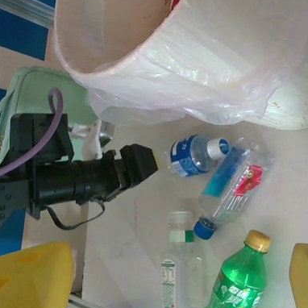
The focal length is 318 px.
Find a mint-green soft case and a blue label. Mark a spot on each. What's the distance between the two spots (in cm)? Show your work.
Mint-green soft case: pixel (25, 88), depth ≈ 64.4 cm
Blue label: pixel (183, 158), depth ≈ 50.3 cm
Difference in the image plane ≈ 34.8 cm
Depth difference = 64.4 - 50.3 = 14.1 cm
Straight-line distance = √(difference in the image plane² + depth difference²) = √(34.8² + 14.1²) = 37.5 cm
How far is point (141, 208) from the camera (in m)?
0.65
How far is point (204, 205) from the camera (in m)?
0.46
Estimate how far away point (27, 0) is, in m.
0.81
